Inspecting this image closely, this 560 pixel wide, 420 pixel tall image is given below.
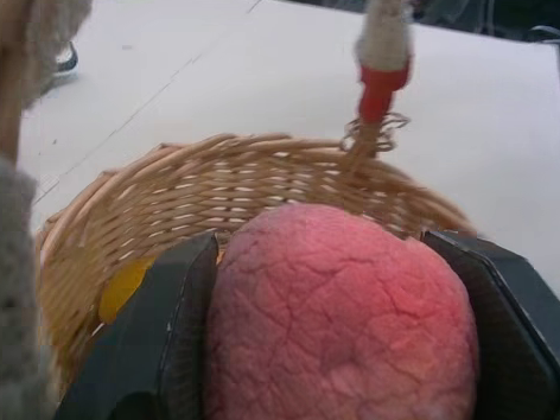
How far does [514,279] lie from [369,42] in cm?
13.8

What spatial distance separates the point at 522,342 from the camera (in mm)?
65

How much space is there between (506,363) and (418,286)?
0.053ft

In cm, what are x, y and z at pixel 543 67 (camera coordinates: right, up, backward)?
(32.4, 17.6, -58.0)

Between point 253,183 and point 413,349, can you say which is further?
point 253,183

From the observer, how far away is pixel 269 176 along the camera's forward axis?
24.5 cm

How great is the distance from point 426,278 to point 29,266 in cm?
5.8

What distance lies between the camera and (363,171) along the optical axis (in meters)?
0.24

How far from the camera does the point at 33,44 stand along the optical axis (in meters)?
0.07

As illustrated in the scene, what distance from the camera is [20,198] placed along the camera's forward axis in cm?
5.9

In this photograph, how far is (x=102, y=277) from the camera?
216mm

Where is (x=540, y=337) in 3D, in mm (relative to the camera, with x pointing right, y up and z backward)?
(35, -17, -63)

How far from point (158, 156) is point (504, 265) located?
0.568ft

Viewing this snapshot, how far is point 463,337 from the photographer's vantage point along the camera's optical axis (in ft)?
0.24

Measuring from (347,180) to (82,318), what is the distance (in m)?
0.14

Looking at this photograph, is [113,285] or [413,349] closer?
[413,349]

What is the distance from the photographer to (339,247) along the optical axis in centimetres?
7.5

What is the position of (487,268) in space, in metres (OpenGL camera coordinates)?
(0.033, -0.009, -0.076)

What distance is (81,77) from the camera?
48.5 centimetres

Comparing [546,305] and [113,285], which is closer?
[546,305]
